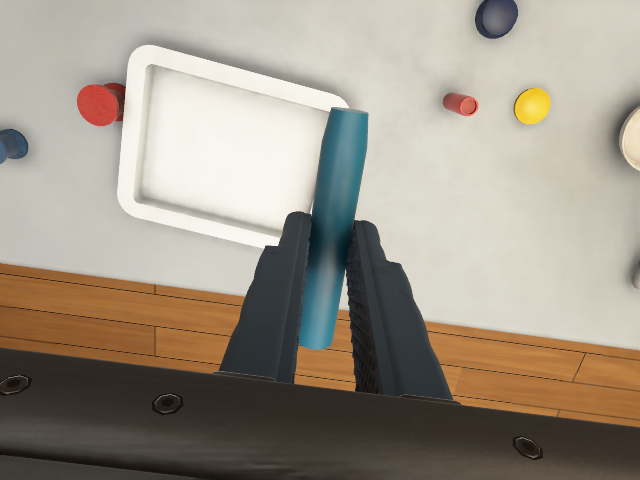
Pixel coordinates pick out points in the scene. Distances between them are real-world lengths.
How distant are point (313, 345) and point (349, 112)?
0.366 feet

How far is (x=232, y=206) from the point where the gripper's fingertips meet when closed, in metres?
0.482

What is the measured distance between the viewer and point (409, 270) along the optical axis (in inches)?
27.74

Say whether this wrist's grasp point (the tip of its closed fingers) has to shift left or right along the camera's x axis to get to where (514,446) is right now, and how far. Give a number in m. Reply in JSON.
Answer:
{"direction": "right", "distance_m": 0.027}

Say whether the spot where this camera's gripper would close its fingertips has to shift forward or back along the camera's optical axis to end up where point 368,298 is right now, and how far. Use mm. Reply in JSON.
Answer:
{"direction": "back", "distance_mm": 74}

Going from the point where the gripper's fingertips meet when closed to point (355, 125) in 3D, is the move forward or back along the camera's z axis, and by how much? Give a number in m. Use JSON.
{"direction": "back", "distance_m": 0.031}

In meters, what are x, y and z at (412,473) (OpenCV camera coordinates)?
(0.013, 0.034, 0.063)

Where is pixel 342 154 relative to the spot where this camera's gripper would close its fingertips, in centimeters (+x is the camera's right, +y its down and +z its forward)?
(0.5, -3.5, -2.9)

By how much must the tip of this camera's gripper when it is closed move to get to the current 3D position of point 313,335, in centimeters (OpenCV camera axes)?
(-0.7, 4.7, 0.4)

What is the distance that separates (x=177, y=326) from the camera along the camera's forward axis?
1666 mm

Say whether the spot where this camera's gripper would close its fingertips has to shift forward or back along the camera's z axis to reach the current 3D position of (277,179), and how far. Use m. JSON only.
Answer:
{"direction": "forward", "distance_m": 0.441}

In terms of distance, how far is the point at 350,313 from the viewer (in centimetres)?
16.4

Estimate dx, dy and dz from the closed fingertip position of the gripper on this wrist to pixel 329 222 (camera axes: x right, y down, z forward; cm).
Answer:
(0.0, -0.8, -1.7)

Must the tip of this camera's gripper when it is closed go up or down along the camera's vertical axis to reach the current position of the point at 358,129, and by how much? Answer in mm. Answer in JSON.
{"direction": "up", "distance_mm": 45}

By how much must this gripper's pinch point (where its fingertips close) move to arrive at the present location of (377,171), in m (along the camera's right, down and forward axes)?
(0.081, -0.101, 0.437)

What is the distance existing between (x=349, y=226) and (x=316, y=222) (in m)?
0.015

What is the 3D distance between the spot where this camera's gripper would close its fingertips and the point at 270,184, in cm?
45.9

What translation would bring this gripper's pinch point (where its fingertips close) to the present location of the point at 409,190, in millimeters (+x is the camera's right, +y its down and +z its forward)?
(130, -74, 447)

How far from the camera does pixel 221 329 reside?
166.7 centimetres

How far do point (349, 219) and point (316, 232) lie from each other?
1.6 cm
